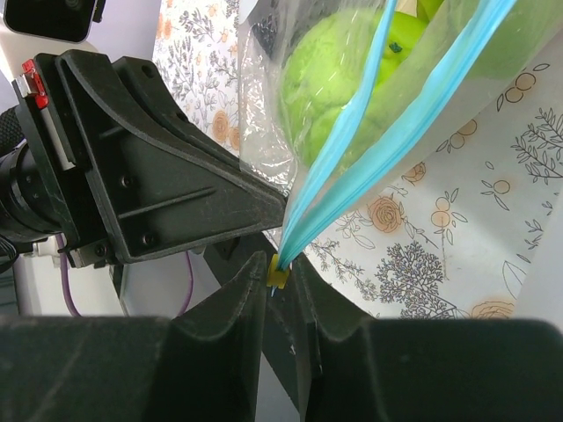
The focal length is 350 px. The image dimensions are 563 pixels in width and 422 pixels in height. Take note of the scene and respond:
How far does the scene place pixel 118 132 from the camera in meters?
0.159

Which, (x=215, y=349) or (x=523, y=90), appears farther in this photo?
(x=523, y=90)

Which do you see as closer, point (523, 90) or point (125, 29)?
point (523, 90)

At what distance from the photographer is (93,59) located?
155 mm

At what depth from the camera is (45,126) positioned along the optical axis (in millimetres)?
155

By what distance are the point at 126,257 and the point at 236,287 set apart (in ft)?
0.291

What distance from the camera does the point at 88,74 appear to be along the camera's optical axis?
14.9 cm

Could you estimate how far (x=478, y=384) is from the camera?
3.0 cm

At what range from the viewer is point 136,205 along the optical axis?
0.168 metres

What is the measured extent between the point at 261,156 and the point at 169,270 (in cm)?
50.0

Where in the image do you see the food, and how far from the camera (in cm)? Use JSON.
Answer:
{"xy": [334, 88], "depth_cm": 12.8}

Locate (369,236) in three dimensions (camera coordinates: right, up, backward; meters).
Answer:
(0.070, -0.017, -0.275)

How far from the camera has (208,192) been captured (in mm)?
157

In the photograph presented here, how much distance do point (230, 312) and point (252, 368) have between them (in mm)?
17

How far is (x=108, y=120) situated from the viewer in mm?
161

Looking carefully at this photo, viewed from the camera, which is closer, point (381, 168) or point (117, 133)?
point (381, 168)

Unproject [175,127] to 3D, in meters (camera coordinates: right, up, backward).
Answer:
(-0.052, 0.043, -0.169)

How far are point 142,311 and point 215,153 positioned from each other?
0.695 metres
